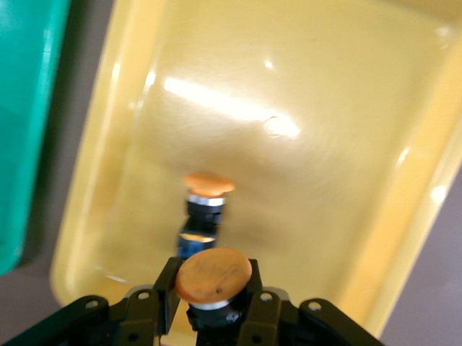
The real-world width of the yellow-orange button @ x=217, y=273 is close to 3.7 cm.
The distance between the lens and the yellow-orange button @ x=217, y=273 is 13.5 cm.
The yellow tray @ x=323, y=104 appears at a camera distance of 22.0 cm.
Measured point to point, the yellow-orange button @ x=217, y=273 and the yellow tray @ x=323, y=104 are 15.5 cm apart.
